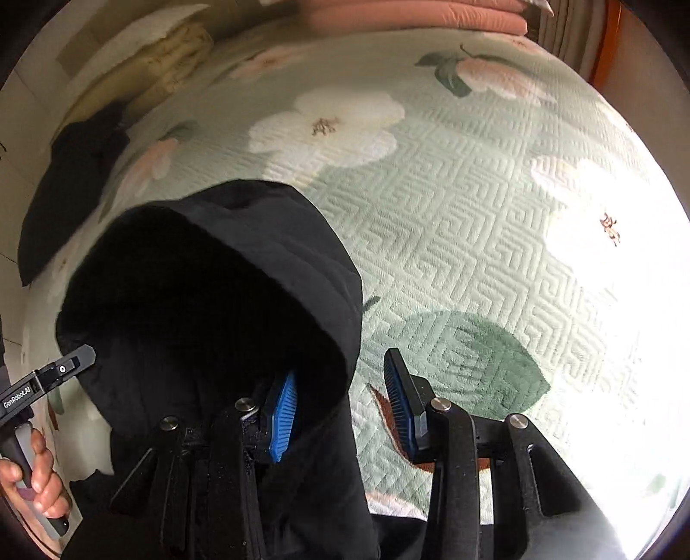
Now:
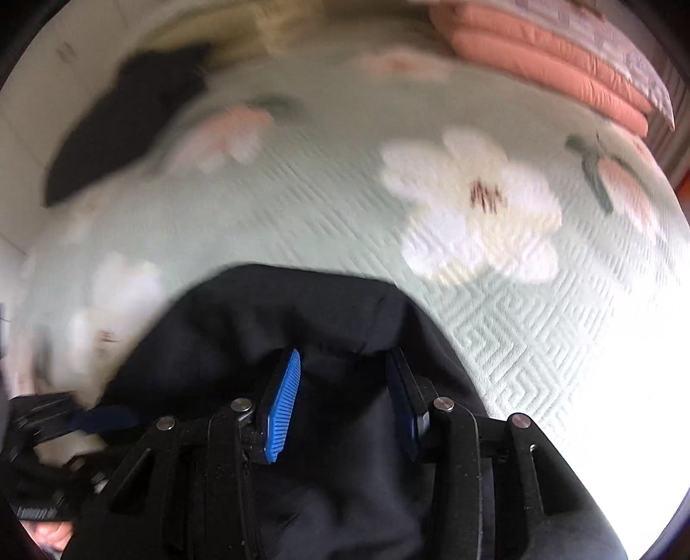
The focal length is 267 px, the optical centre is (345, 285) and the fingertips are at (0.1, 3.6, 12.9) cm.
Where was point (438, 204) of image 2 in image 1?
[288, 146]
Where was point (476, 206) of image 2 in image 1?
[317, 134]
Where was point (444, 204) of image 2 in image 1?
[292, 144]
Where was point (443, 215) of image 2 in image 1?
[291, 150]
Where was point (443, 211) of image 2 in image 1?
[291, 148]
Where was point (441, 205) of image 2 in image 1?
[290, 145]
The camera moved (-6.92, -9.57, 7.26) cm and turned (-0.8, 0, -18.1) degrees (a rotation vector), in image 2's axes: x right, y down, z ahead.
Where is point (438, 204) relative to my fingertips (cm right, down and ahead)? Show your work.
In image 1: (288, 146)
Lens distortion: too large to triangulate
Estimated depth ≈ 15.0 cm
Right of the camera ≈ 5.6 cm
Down from the camera ≈ -4.9 cm
Offset = (right, down, depth) - fingertips = (5.6, -4.9, 15.0) - (0.1, 3.6, 12.9) = (5.5, -8.5, 2.1) cm
Between the fingers? no
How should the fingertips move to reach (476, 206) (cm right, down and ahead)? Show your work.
In image 1: (317, 134)
Lens distortion: too large to triangulate
Estimated depth ≈ 15.2 cm
Right of the camera ≈ 8.4 cm
Down from the camera ≈ -5.1 cm
Offset = (right, down, depth) - fingertips = (8.4, -5.1, 15.2) - (0.1, 3.6, 12.9) = (8.3, -8.7, 2.3) cm
Between the fingers? no
